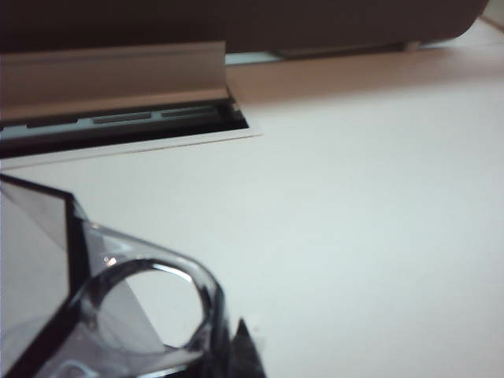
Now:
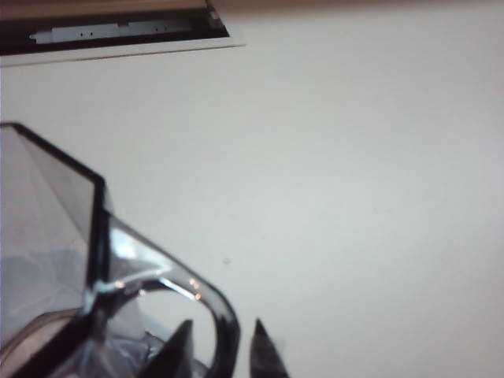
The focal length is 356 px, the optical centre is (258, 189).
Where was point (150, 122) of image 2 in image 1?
[189, 208]
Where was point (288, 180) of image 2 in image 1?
[299, 259]
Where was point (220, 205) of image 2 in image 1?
[247, 281]
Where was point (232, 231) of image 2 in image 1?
[257, 304]
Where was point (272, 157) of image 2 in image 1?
[286, 238]
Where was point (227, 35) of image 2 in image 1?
[246, 126]
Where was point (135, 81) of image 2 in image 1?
[175, 171]
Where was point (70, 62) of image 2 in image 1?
[123, 155]
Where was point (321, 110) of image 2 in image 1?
[324, 195]
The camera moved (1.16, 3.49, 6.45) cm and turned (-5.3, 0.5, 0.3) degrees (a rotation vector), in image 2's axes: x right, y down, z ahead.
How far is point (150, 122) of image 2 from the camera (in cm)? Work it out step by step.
Match in image 1: (189, 208)
Lens distortion: small
Without the rotation = (189, 208) rotated by (5.3, -0.5, -0.3) degrees = (186, 175)
Shift in y = 175 - 122 = 53 px
Pixels from centre = 175 - 189 = -14 px
Depth = (focal length × move down - pixels from centre × move ahead) / shift = (356 × 3.49 - (-14) × 6.45) / 53 = (1242.44 - (-90.3)) / 53 = 1332.74 / 53 = 25.1 cm
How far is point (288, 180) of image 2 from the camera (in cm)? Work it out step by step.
Match in image 1: (299, 259)
Lens distortion: small
Without the rotation = (299, 259) rotated by (5.3, -0.5, -0.3) degrees = (296, 225)
Shift in y = 225 - 180 = 45 px
Pixels from centre = 225 - 189 = 36 px
Depth = (focal length × move down - pixels from centre × move ahead) / shift = (356 × 3.49 - 36 × 6.45) / 45 = (1242.44 - 232.2) / 45 = 1010.24 / 45 = 22.4 cm
